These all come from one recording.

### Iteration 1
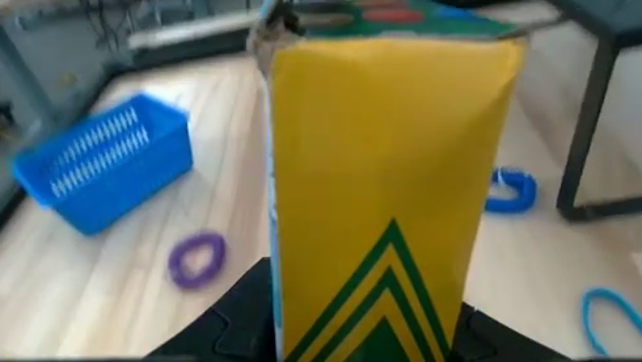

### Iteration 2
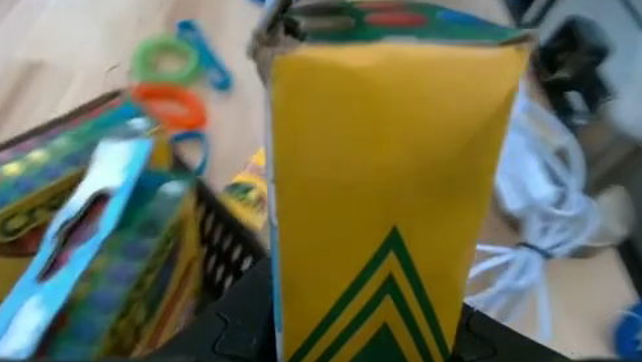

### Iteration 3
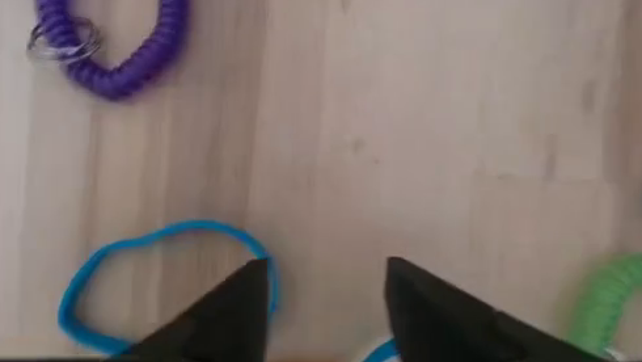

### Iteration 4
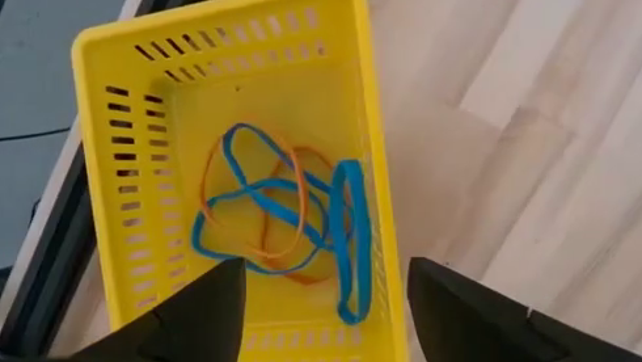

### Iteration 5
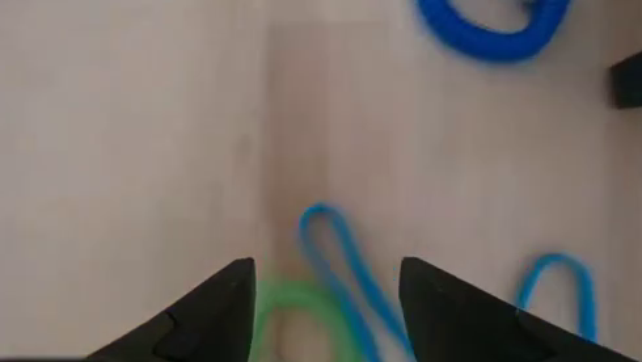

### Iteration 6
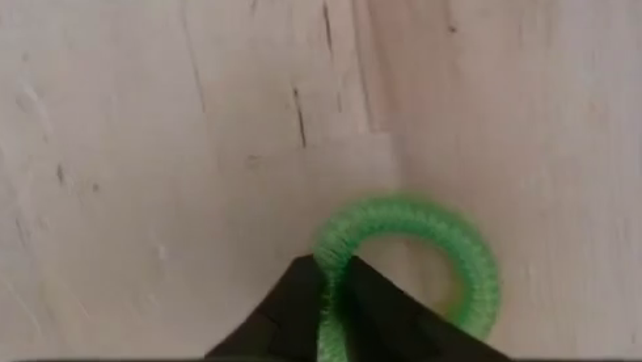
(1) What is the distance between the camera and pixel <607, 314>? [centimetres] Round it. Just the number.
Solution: 11
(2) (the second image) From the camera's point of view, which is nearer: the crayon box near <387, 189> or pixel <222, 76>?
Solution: crayon box near <387, 189>
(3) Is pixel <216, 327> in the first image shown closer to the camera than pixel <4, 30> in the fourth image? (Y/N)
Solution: Y
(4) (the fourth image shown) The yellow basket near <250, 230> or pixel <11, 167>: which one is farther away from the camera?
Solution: pixel <11, 167>
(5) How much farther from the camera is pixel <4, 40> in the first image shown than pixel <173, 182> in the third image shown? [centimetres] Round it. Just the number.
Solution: 213
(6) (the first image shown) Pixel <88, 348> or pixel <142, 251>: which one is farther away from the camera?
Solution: pixel <142, 251>
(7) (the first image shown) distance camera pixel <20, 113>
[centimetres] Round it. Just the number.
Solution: 274
